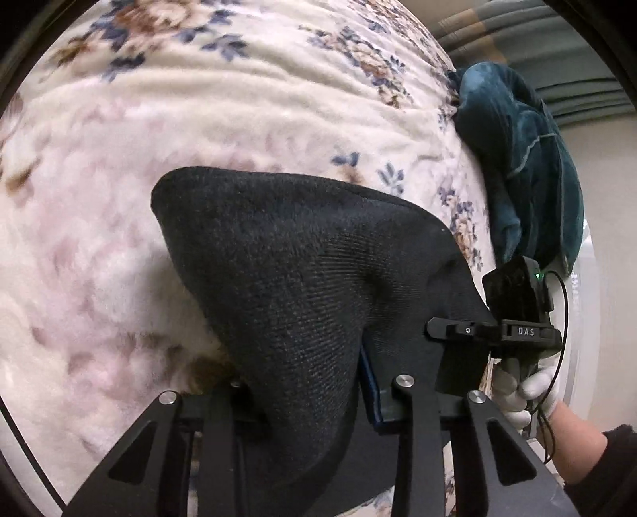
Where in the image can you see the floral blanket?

(x=199, y=119)

